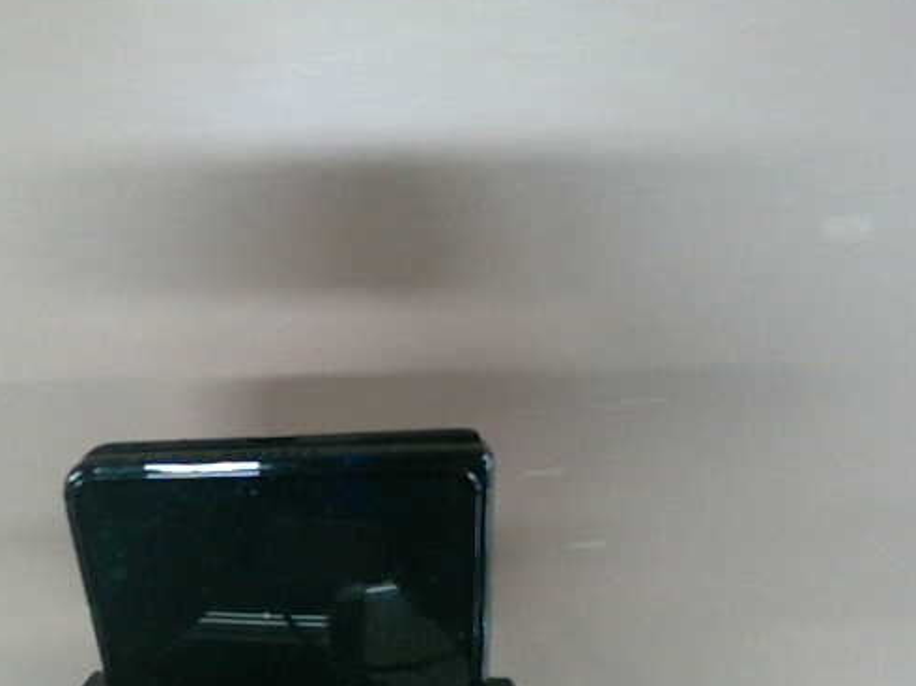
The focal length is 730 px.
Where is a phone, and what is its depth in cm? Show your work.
Location: (286, 587)
Endpoints: (103, 657), (485, 657)
Span in the image = 485 − 103 = 382 px
Physical span ≈ 7.0 cm
Depth = focal length × physical span ÷ span in the image = 730 × 7.0 ÷ 382 = 13.4 cm
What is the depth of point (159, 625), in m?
0.130
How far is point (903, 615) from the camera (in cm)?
20.4
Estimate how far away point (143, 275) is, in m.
0.179
